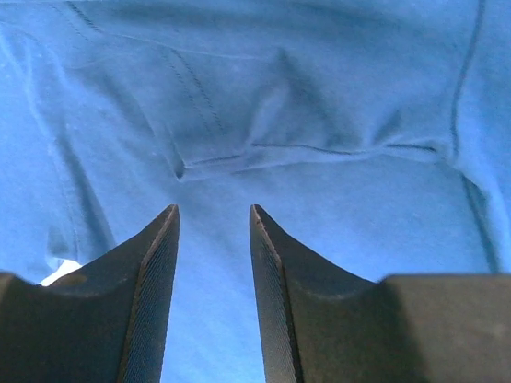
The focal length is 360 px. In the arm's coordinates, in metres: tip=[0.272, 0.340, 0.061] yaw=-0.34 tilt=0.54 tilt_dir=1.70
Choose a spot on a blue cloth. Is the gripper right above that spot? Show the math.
Blue cloth: pixel (321, 83)
Going straight down, the gripper lands at: (236, 171)
Offset right in the image ≈ 0.038 m
Offset up in the image ≈ 0.048 m
Image right, in the arm's axes = (cos(yaw), sin(yaw)) = (cos(-0.34), sin(-0.34)) = (0.943, -0.333)
Image up, in the arm's axes = (-sin(yaw), cos(yaw)) = (0.333, 0.943)
Move = offset right × image right + offset up × image up = 0.038 × (0.943, -0.333) + 0.048 × (0.333, 0.943) = (0.052, 0.033) m
Target = tip + move = (0.272, 0.340) + (0.052, 0.033) = (0.324, 0.373) m
Length of the move = √(0.052² + 0.033²) = 0.062 m
Lined up (within 0.02 m)? 0.062 ≥ 0.02, so no
